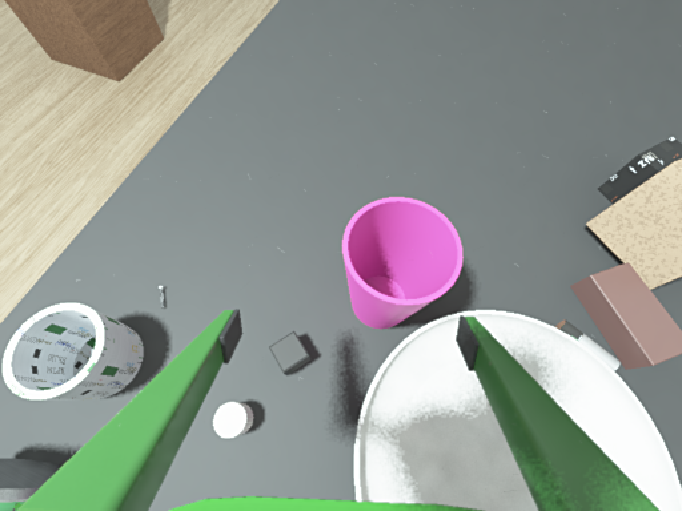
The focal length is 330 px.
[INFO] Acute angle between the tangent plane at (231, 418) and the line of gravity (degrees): 90°
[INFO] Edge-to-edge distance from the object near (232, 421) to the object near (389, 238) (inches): 4.4 inches
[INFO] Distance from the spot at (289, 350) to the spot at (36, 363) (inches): 7.2 inches
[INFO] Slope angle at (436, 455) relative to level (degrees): 0°
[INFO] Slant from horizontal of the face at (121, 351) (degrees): 88°
